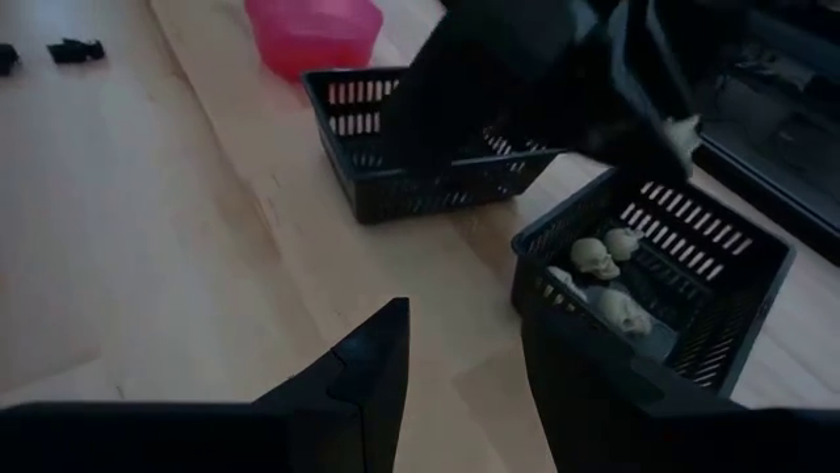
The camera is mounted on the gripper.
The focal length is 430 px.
Operator: Please report the left/right offset of the black basket seen at [500, 164] from the gripper. I need it in cm.
Robot: right: 3.6 cm
Operator: depth of the black basket seen at [500, 164]
I need it in cm.
Robot: ~26.5 cm
